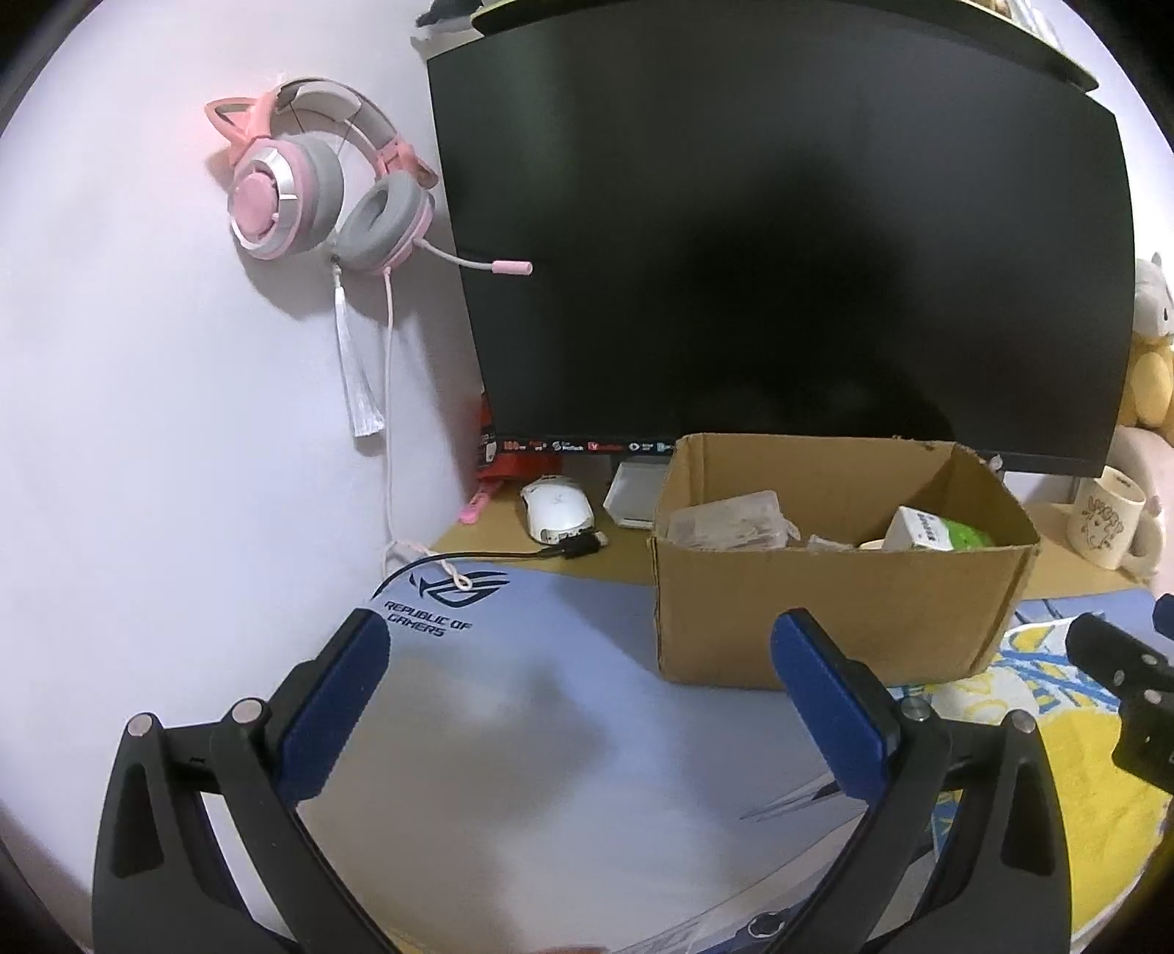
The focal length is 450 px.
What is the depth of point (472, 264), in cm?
29.3
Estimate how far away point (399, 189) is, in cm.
29.8
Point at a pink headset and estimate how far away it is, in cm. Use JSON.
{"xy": [287, 183], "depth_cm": 20.0}
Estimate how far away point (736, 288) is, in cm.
27.8
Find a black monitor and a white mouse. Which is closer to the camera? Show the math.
Black monitor: at (808, 216), depth ~ 23.4 cm
White mouse: at (556, 505), depth ~ 43.4 cm
Depths: 23.4 < 43.4
Answer: black monitor
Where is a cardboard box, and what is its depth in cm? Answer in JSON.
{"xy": [915, 614], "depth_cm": 18.0}
